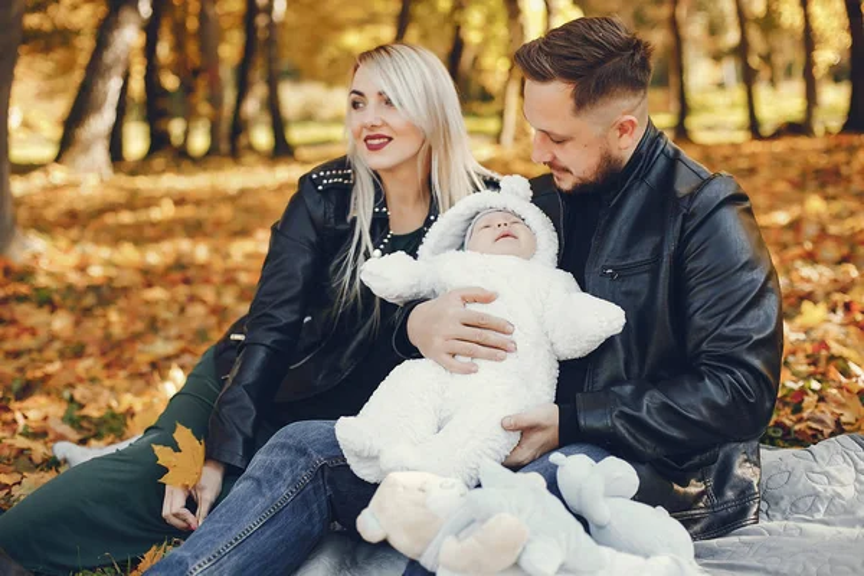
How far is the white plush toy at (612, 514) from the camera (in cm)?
235.5
